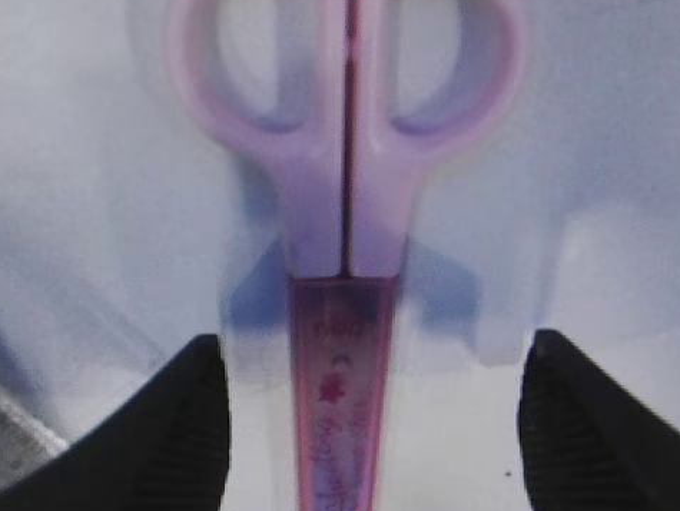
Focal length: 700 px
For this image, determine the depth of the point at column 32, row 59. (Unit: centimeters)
10.6 cm.

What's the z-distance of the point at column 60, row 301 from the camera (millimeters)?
125 mm.

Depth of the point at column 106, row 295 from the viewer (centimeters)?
12.5 cm.

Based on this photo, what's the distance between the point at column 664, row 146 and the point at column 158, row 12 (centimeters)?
8.4 cm.

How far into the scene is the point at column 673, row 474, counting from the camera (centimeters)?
7.6 cm.

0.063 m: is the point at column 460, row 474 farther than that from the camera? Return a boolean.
True

